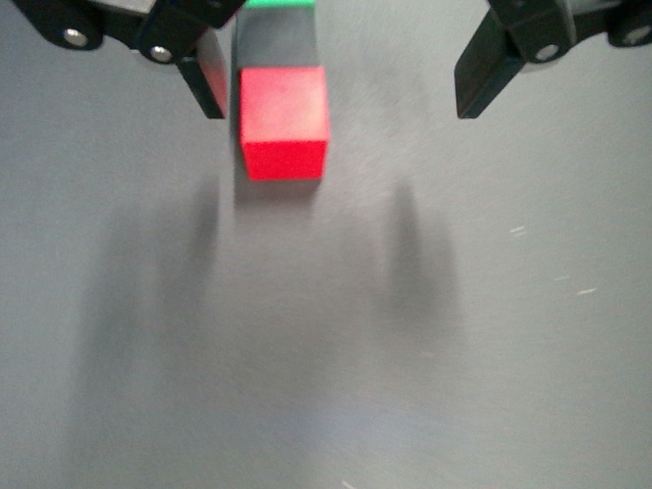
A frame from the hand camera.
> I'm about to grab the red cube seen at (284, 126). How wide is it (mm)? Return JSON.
{"answer_mm": 34}
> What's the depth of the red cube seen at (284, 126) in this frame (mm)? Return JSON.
{"answer_mm": 152}
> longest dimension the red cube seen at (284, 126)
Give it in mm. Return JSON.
{"answer_mm": 50}
